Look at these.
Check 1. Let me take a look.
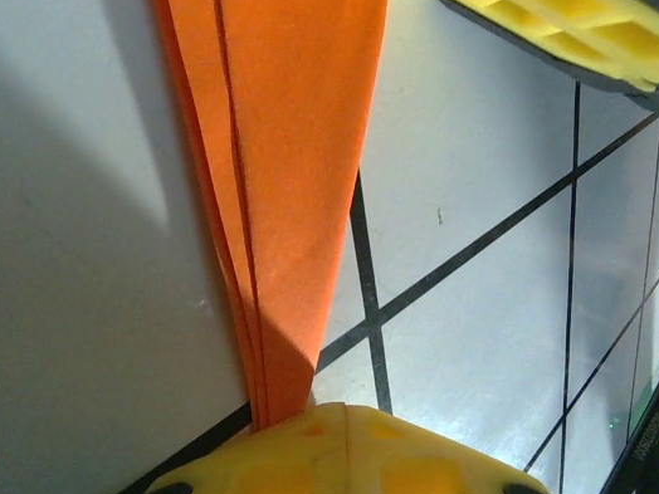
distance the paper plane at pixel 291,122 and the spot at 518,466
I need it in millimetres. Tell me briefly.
Around 156 mm.

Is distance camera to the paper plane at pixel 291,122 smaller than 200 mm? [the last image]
yes

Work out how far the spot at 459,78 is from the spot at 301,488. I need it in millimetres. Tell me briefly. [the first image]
Approximately 84 mm.

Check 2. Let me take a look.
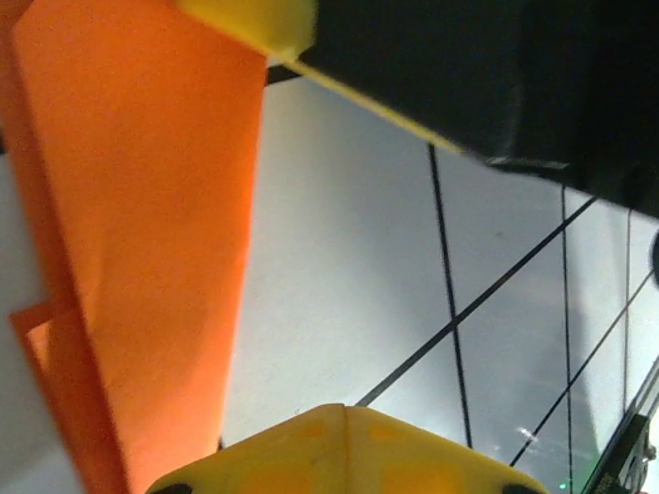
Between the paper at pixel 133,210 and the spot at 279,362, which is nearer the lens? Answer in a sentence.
I'd say the paper at pixel 133,210.

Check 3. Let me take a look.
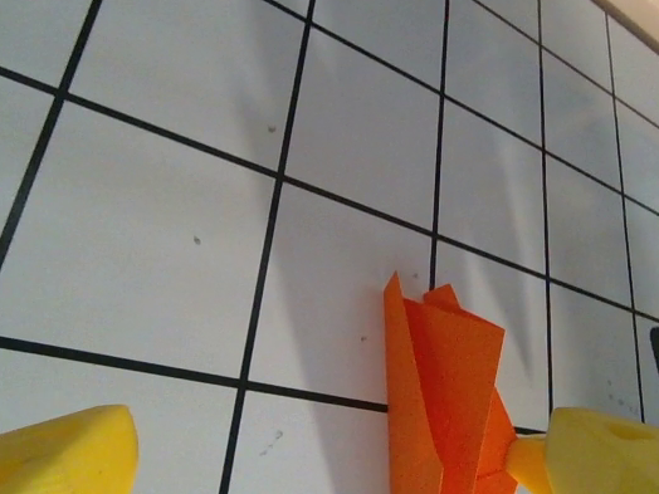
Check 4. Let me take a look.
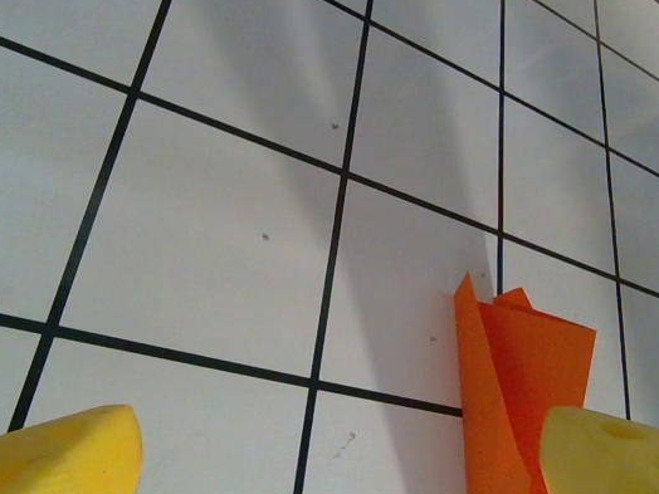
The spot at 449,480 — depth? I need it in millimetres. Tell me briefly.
Looks like 219 mm.

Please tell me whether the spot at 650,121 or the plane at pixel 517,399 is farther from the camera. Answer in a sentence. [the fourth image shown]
It's the spot at 650,121.

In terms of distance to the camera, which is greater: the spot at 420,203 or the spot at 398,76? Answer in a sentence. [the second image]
The farther one is the spot at 420,203.

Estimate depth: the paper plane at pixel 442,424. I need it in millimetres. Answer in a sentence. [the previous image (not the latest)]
I'd estimate 221 mm.

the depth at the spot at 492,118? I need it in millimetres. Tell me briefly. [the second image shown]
Depth: 75 mm.

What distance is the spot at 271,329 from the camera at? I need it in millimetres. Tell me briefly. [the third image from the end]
Roughly 126 mm.

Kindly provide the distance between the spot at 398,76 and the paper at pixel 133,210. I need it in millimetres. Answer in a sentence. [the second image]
The distance is about 56 mm.

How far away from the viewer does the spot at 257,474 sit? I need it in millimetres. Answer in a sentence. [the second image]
I'd say 71 mm.

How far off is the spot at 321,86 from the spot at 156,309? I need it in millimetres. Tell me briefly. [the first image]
Straight line: 41 mm.

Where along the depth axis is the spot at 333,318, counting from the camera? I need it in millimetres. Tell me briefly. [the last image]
217 mm, roughly.

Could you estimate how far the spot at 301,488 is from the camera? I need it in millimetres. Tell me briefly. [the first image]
68 mm.

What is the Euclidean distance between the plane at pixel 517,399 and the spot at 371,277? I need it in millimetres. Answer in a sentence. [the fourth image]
I get 91 mm.

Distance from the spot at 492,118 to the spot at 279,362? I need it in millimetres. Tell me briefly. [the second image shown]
Estimated: 83 mm.

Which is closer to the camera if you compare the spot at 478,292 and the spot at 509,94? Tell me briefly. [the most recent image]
The spot at 478,292, I think.

